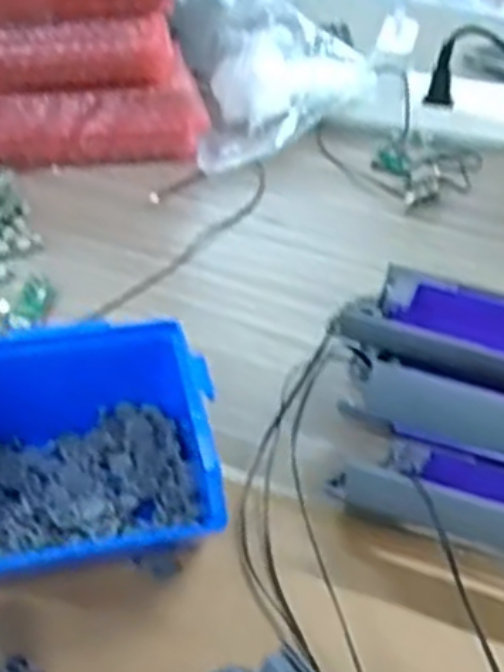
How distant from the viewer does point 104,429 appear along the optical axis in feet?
1.590

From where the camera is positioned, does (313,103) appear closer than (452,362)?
No

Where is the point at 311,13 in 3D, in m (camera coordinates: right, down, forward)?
(0.060, -0.304, 0.926)

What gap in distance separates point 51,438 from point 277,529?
0.431ft

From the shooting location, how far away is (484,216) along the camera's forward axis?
2.418ft

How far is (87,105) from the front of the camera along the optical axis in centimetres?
76.8

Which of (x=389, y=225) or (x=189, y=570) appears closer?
(x=189, y=570)

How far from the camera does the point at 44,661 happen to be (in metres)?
0.383

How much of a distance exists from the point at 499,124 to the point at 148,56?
308mm

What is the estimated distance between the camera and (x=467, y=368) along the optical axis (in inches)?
18.79

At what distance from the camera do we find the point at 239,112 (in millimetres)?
858

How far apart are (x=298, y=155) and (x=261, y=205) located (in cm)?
8.8

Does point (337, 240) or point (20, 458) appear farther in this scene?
point (337, 240)

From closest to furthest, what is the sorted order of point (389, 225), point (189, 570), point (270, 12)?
point (189, 570) → point (389, 225) → point (270, 12)

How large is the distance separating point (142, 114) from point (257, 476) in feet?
1.381

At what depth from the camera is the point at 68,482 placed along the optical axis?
46.0 cm

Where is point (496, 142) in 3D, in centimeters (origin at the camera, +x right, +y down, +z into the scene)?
(22.0, -17.3, 83.7)

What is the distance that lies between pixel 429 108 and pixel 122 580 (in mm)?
571

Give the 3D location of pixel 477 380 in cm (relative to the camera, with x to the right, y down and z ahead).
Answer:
(11.9, 2.3, 47.8)

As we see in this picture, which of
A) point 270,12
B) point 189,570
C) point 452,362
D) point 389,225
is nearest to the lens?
point 189,570

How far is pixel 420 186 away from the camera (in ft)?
2.487

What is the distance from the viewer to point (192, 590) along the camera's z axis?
418 millimetres

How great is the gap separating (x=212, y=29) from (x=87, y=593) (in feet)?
2.160
